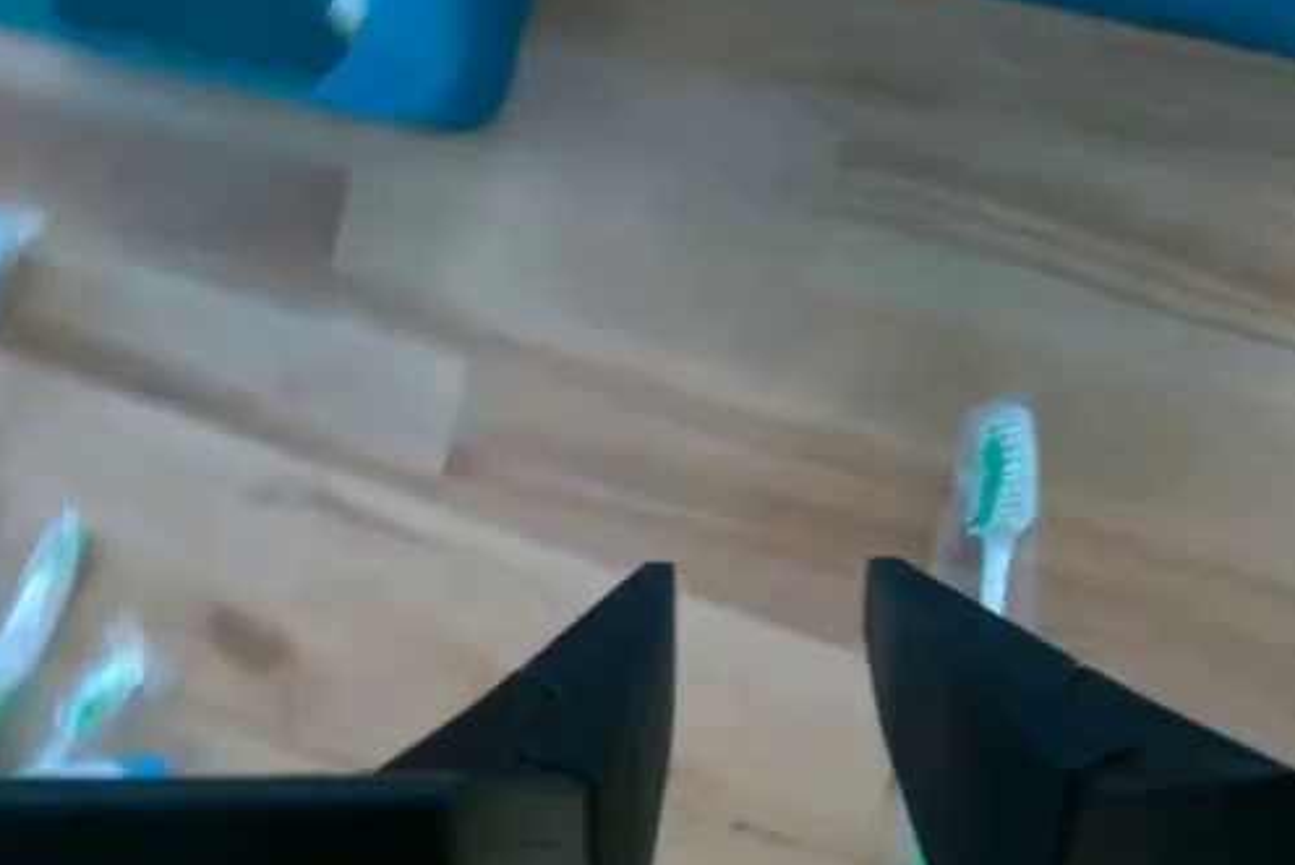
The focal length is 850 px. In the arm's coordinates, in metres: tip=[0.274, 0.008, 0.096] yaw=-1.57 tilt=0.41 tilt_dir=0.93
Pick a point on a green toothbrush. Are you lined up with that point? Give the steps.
Green toothbrush: at (993, 500)
Spot straight below the gripper: (887, 472)
Offset right in the picture ~ 0.025 m
Offset up in the picture ~ -0.006 m
Picture right, in the arm's axes = (cos(yaw), sin(yaw)) = (cos(-1.57), sin(-1.57)) = (0.001, -1.000)
Picture up, in the arm's axes = (-sin(yaw), cos(yaw)) = (1.000, 0.001)
Move = offset right * picture right + offset up * picture up = 0.025 * (0.001, -1.000) + (-0.006) * (1.000, 0.001) = (-0.006, -0.025) m
New position = tip + move = (0.274, 0.008) + (-0.006, -0.025) = (0.268, -0.017) m
Length of the move = sqrt((-0.006)**2 + (-0.025)**2) = 0.026 m
Lined up (within 0.02 m)? 0.026 >= 0.02, so no
